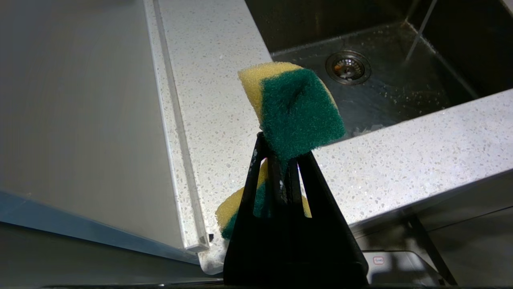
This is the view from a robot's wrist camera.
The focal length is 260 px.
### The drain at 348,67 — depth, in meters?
It's roughly 0.679 meters from the lens.

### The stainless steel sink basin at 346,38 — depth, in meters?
It's roughly 0.715 meters from the lens.

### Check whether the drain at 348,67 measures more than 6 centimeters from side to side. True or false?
true

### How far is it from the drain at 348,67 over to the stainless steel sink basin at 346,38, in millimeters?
roughly 99 millimeters

